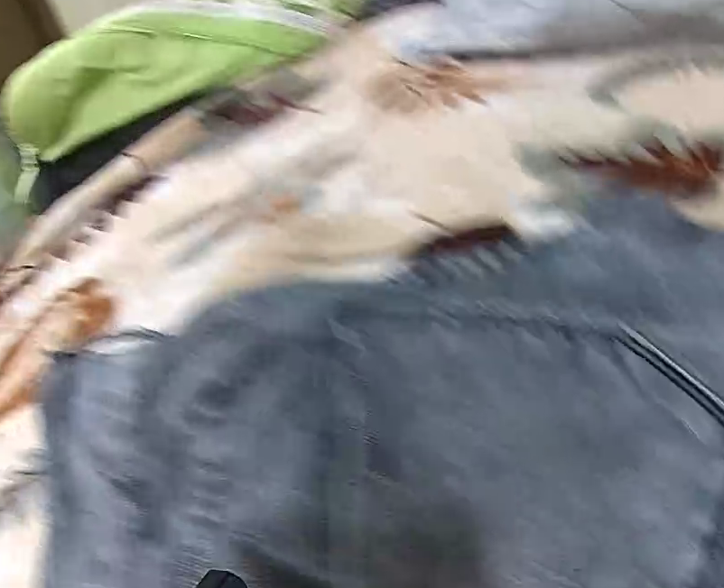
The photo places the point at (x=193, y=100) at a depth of 0.539 m.
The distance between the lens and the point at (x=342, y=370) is 0.169 m.
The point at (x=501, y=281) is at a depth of 0.214 m.
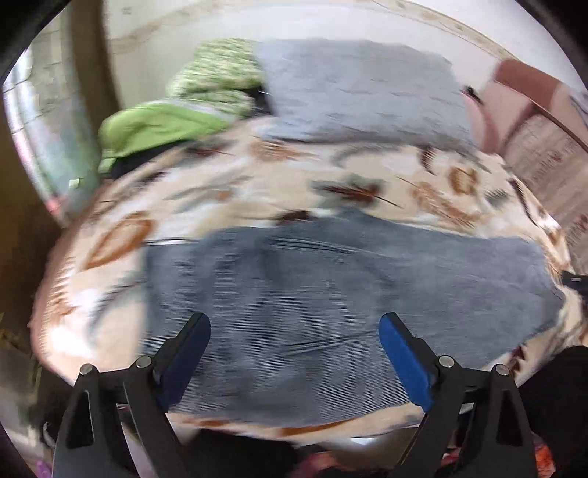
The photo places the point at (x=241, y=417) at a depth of 0.146 m.
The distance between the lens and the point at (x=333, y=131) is 0.472 m.
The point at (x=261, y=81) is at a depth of 0.529 m.
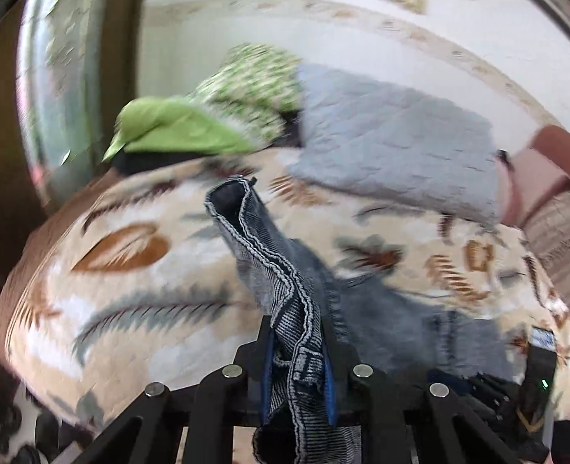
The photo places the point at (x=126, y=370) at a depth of 0.201 m.
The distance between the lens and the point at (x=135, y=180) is 0.447 m.
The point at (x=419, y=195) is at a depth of 0.578 m.
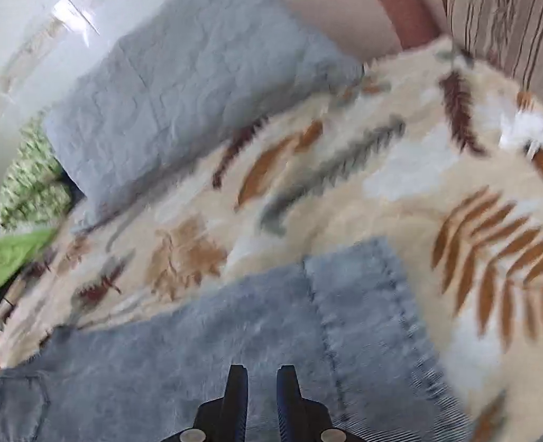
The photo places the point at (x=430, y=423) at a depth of 0.130 m.
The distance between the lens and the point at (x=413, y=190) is 0.288 m.
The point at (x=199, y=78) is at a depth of 0.540 m.
